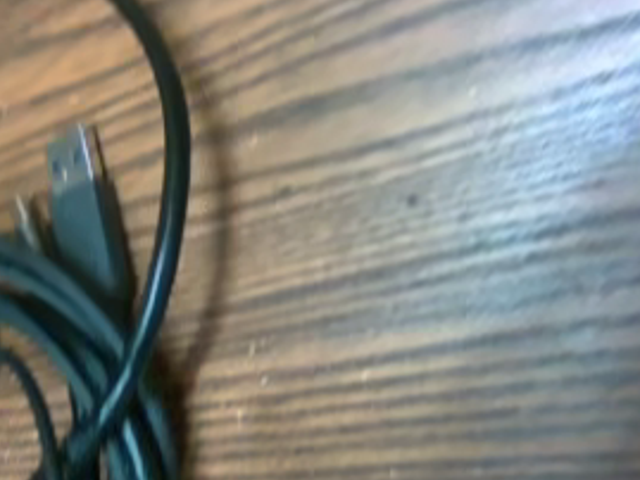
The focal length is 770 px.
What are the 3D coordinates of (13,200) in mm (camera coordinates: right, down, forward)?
(-74, -10, 179)

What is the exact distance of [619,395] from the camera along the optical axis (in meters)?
0.13

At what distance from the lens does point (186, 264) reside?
0.16 meters

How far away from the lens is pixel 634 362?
0.433ft

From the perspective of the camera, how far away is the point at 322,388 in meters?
0.15

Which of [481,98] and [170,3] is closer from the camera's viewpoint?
[481,98]

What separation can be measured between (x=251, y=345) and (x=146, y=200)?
1.54 inches

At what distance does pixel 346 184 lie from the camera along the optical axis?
149mm

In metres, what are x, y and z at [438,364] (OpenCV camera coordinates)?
(0.020, 0.022, 0.143)

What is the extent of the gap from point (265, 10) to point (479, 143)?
0.161ft

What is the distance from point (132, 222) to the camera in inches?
6.55

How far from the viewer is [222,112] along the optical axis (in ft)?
0.52

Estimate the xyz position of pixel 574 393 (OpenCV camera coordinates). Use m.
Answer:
(0.040, 0.025, 0.135)

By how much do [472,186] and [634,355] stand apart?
37mm

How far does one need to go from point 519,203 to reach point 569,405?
0.112 feet

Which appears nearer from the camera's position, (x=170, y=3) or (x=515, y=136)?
(x=515, y=136)

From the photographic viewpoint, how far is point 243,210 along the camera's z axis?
15.6 centimetres

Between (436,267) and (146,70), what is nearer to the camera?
(436,267)

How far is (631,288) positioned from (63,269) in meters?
0.11

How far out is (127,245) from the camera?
0.17m

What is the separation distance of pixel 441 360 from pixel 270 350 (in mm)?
33
